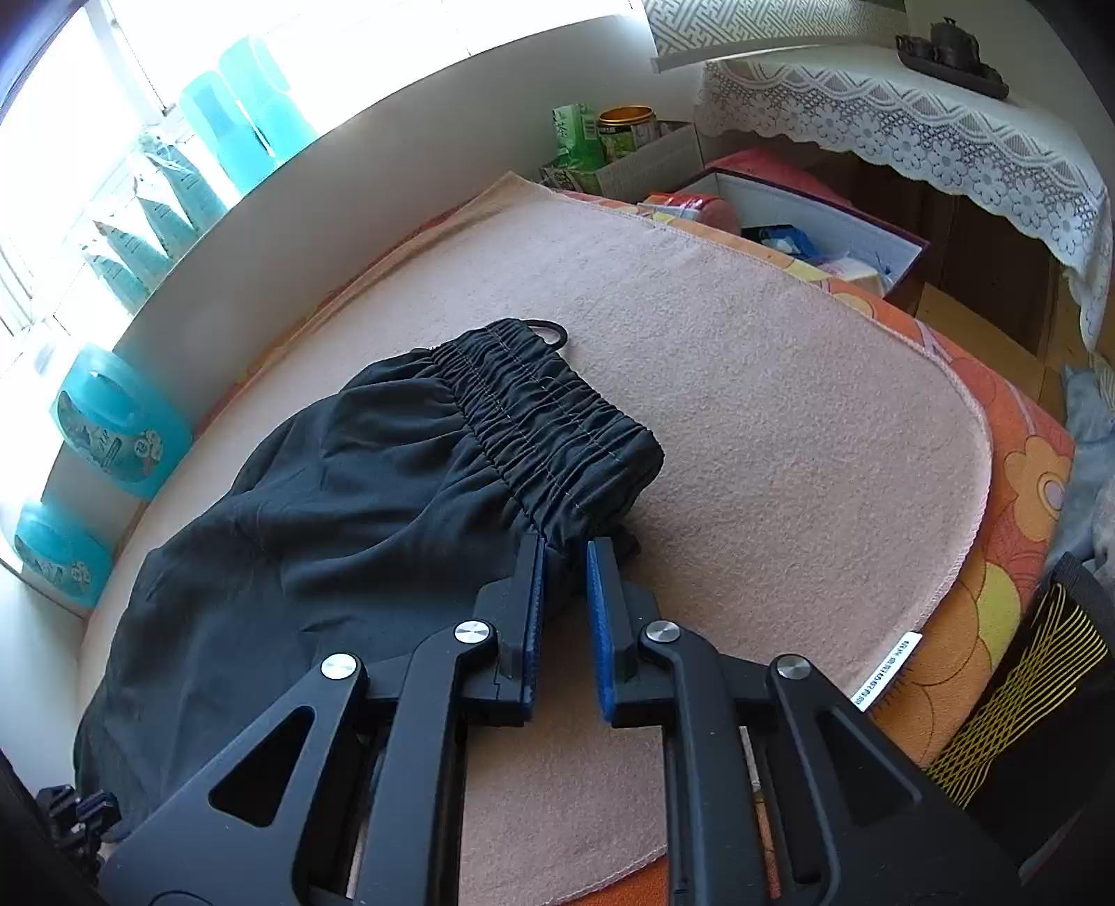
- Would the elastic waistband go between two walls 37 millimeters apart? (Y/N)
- N.
